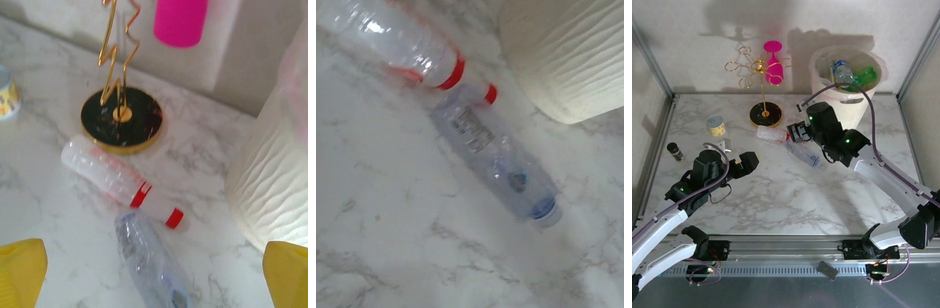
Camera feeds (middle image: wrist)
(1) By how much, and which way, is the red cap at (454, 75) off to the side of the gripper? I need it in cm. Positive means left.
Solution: 2.8
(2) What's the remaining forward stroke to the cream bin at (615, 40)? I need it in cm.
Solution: 35.3
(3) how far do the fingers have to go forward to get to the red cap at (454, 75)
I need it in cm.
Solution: 29.5
